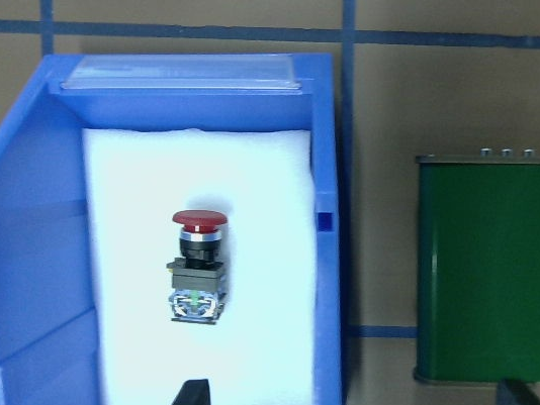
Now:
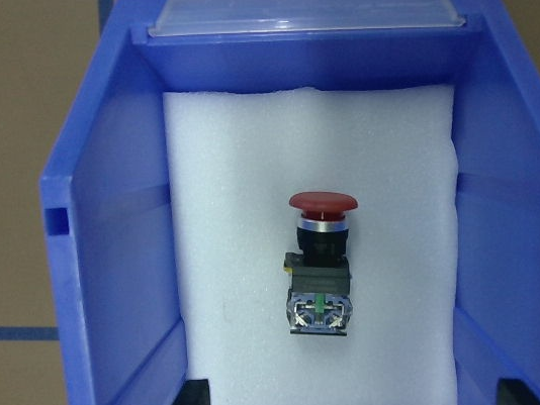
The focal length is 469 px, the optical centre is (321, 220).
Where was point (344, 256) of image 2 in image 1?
[216, 260]
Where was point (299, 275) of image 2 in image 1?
[179, 275]
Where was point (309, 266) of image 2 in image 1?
[187, 268]
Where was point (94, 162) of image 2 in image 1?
[5, 183]
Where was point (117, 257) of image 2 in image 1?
[24, 253]
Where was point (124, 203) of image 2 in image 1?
[34, 213]
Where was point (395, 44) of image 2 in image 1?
[252, 100]
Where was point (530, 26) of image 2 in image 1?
[383, 84]
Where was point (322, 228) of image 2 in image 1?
[195, 239]
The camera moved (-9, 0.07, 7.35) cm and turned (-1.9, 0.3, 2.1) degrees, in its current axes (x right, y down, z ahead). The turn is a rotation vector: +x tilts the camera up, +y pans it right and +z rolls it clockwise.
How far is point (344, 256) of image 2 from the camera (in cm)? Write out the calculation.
Match in image 1: (216, 260)
Lens distortion: small
Corrected for the turn = (216, 260) rotated by (1.9, -0.3, -2.1) degrees = (215, 248)
Shift in x = 215 − 344 = -129 px
Pixels from centre = 215 − 321 = -106 px
Depth = (focal length × move right − pixels from centre × move ahead) / shift = (469 × (-9) − (-106) × 7.35) / (-129) = (-4221 − (-779.1)) / (-129) = -3441.9 / (-129) = 26.7 cm
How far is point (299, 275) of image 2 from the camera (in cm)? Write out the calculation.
Match in image 1: (179, 275)
Lens distortion: small
Corrected for the turn = (179, 275) rotated by (1.9, -0.3, -2.1) degrees = (179, 265)
Shift in x = 179 − 299 = -120 px
Pixels from centre = 179 − 321 = -142 px
Depth = (focal length × move right − pixels from centre × move ahead) / shift = (469 × (-9) − (-142) × 7.35) / (-120) = (-4221 − (-1043.7)) / (-120) = -3177.3 / (-120) = 26.5 cm
